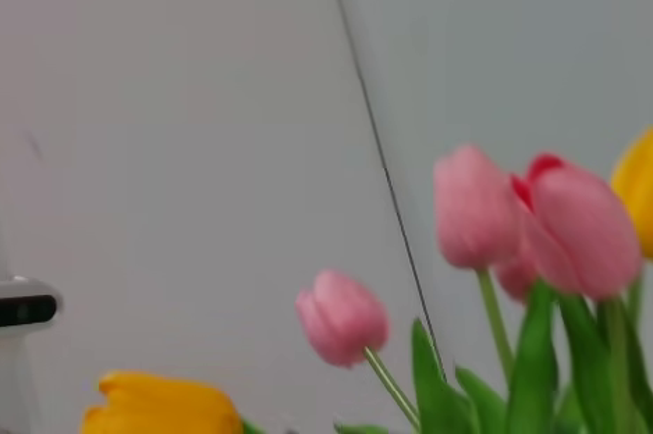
<question>Ignore everything else; how wide is the pink-budded tulip at pixel [341, 316]? In m, please. A rough figure will do.</question>
<answer>0.03 m</answer>
